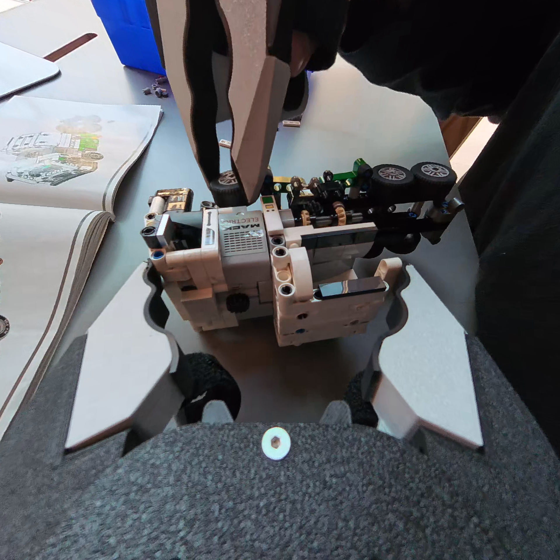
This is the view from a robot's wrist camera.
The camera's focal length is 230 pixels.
The distance from the camera to point (x=320, y=72) is 41.9 centimetres.
The z-distance from the camera to point (x=491, y=154) is 23.5 centimetres.
Point (x=174, y=230) is farther from the camera than point (x=138, y=422) by 6.6 centimetres.
Comparing how far point (x=169, y=116) and point (x=238, y=472) are from the camera, the farther is point (x=169, y=116).
Point (x=443, y=559) has a depth from the camera of 3.7 centimetres.
Straight-line distance, point (x=491, y=154) to point (x=138, y=422): 34.3 centimetres.
